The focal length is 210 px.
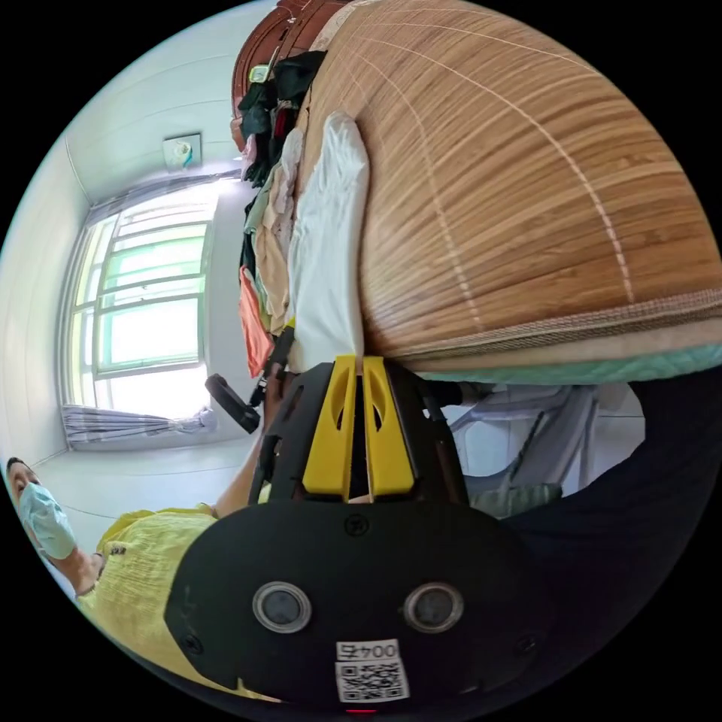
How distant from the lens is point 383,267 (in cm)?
15.0

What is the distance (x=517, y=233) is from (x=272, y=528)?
13.1cm

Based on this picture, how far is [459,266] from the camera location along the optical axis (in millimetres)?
93

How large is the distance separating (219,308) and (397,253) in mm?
2330

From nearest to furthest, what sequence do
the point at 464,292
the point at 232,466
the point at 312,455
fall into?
the point at 312,455 → the point at 464,292 → the point at 232,466

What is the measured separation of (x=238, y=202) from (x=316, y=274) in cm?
278.1

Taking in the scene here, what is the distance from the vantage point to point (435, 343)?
126 millimetres

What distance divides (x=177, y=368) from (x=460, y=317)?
2542 mm

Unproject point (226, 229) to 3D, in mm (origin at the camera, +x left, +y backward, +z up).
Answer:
(1559, -1783, 1571)

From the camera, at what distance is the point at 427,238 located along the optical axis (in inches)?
4.22

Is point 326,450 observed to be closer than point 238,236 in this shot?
Yes

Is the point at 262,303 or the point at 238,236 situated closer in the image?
the point at 262,303

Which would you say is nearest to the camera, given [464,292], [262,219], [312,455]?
[312,455]

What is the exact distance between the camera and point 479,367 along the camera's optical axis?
0.376 ft

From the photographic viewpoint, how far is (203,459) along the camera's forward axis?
1387 mm

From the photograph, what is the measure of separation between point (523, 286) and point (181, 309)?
8.734ft

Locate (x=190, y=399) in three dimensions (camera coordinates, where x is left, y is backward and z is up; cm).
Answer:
(181.6, -176.4, -33.7)

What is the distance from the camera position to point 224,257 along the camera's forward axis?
5.941 ft

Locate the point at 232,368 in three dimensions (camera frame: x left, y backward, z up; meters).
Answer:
(1.339, -1.910, -0.012)

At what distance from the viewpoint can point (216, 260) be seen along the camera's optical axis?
1776 mm

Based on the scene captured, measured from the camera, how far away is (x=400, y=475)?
63mm

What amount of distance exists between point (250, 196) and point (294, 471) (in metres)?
3.09

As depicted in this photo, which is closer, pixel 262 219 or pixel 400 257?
pixel 400 257
